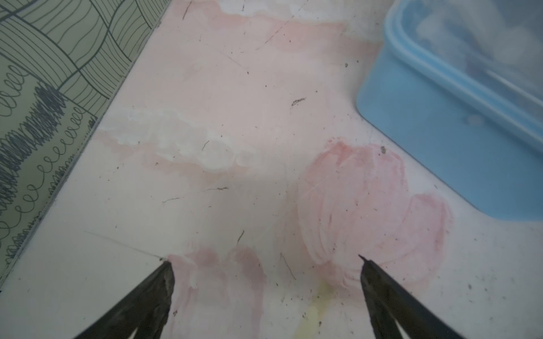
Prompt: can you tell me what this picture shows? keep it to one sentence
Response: two dark gripper fingers are over a scuffed pale surface with faded pink flower shapes, with a blue plastic tub on the right and a green piece with black line patterns on the left.

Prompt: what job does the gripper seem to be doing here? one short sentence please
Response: it's hard to tell, since the gripper is just hovering open and empty over the surface.

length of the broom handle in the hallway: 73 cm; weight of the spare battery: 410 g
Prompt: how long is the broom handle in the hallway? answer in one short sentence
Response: the broom handle is 73 cm long.

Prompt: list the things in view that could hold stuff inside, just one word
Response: tub

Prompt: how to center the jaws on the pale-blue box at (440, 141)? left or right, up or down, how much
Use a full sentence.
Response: Getting the TCP in line with the pale-blue box at (440, 141) takes 0.113 m to the right and 0.045 m up.

